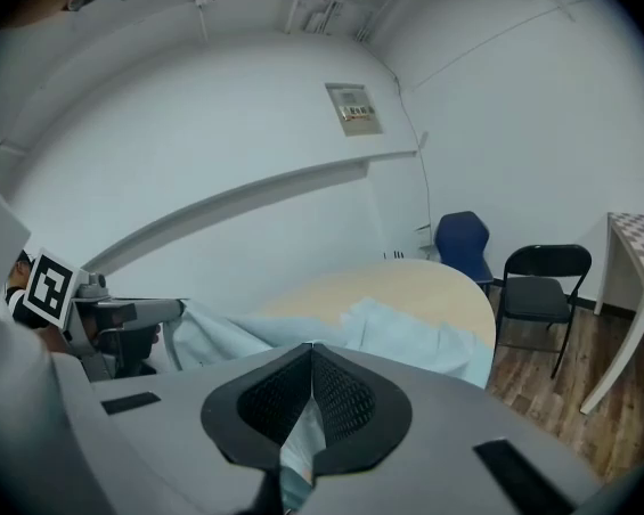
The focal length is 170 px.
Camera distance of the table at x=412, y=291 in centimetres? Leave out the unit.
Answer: 59.5
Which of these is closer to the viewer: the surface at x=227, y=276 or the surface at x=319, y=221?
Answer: surface at x=227, y=276
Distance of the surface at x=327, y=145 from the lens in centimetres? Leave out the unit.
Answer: 114.7
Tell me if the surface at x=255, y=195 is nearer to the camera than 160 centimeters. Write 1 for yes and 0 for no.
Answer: 1
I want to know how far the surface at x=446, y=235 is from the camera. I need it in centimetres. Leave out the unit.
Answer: 119.3
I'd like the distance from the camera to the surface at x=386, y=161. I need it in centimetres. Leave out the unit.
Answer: 140.1
